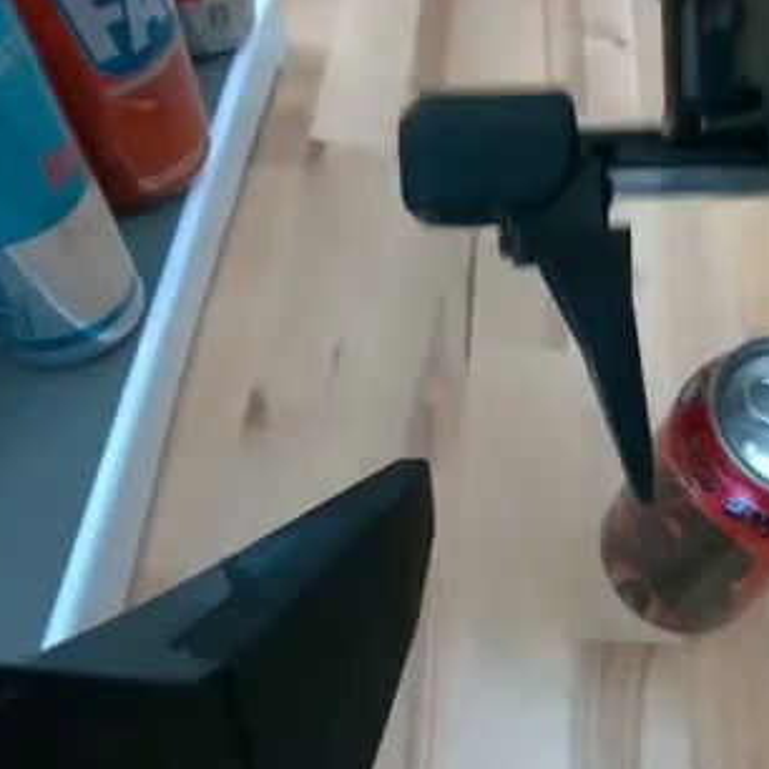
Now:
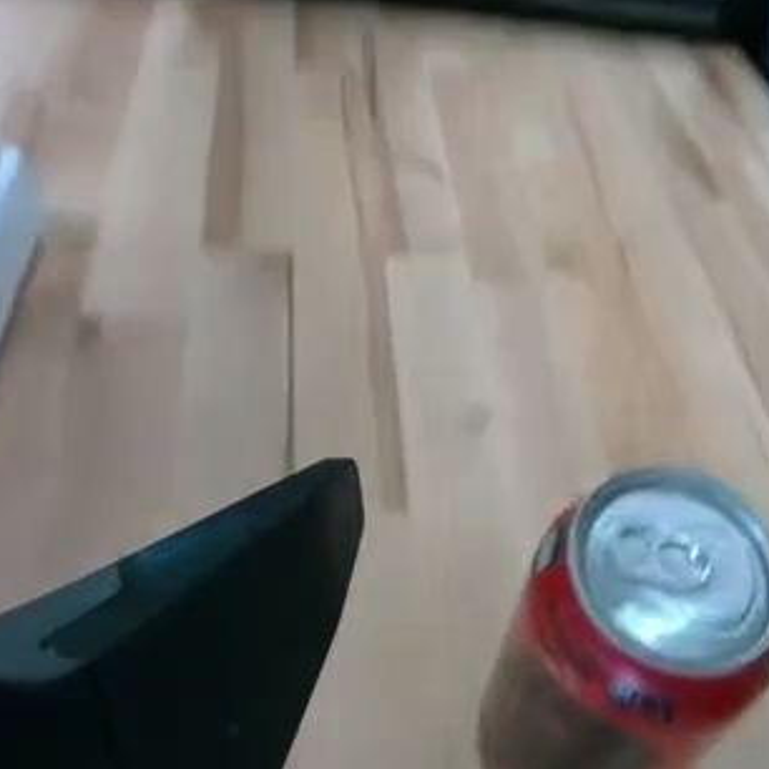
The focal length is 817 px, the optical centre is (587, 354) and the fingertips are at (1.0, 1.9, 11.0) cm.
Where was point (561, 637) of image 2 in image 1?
[692, 457]
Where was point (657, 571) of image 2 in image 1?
out of view
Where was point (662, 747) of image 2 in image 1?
[762, 556]
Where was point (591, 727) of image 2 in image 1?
[706, 530]
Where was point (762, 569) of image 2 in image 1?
out of view
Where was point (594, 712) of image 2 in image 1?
[710, 517]
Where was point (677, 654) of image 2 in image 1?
out of view
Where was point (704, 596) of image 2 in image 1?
out of view
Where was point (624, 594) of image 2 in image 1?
[750, 431]
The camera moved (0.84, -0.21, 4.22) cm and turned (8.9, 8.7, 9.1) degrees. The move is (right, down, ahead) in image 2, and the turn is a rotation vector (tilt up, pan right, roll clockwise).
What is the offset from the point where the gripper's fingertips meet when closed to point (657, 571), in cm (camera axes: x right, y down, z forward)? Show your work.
In image 1: out of view, so can't triangulate
Estimated depth: about 18.7 cm
Right of the camera = (x - centre x) * depth / focal length = (657 - 587) * 18.7 / 817 = 1.6 cm
Down from the camera = (y - centre y) * depth / focal length = (571 - 354) * 18.7 / 817 = 5.0 cm
Offset = (right, down, depth) - fingertips = (1.6, 5.0, 18.7) - (1.0, 1.9, 11.0) = (0.6, 3.1, 7.7) cm
Between the fingers? no
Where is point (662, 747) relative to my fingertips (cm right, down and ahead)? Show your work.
In image 1: (762, 556)
Lens distortion: small
Corrected for the turn = (762, 556) rotated by (-8.9, -8.7, -9.1) degrees = (682, 668)
Shift in y = 668 - 747 = -79 px
Pixels from centre = 668 - 354 = 314 px
Depth = (focal length * move down - pixels from centre * move ahead) / shift = (817 * (-0.21) - 314 * 4.22) / (-79) = (-171.57 - 1325.08) / (-79) = -1496.65 / (-79) = 18.9 cm
Right of the camera = (x - centre x) * depth / focal length = (662 - 587) * 18.9 / 817 = 1.7 cm
Down from the camera = (y - centre y) * depth / focal length = (747 - 354) * 18.9 / 817 = 9.1 cm
Offset = (right, down, depth) - fingertips = (1.7, 9.1, 18.9) - (1.0, 1.9, 11.0) = (0.7, 7.2, 7.9) cm
Between the fingers? no
